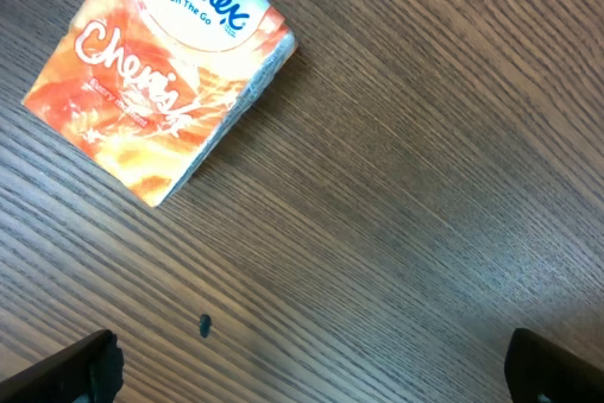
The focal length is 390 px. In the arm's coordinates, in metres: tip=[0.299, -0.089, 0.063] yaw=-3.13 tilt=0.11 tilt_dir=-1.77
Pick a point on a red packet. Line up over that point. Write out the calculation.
Red packet: pixel (162, 65)
Where the gripper would land: (308, 233)
Gap right in the image ~ -0.044 m
Gap up in the image ~ 0.067 m
Image right, in the arm's axes = (cos(yaw), sin(yaw)) = (cos(-3.13), sin(-3.13)) = (-1.000, -0.012)
Image up, in the arm's axes = (-sin(yaw), cos(yaw)) = (0.012, -1.000)
Move = gap right * image right + gap up * image up = -0.044 * (-1.000, -0.012) + 0.067 * (0.012, -1.000) = (0.045, -0.066) m
Target = tip + move = (0.299, -0.089) + (0.045, -0.066) = (0.344, -0.155) m
Length of the move = sqrt(0.045**2 + (-0.066)**2) = 0.080 m
Lined up before moving (within 0.02 m)? 0.080 >= 0.02, so no
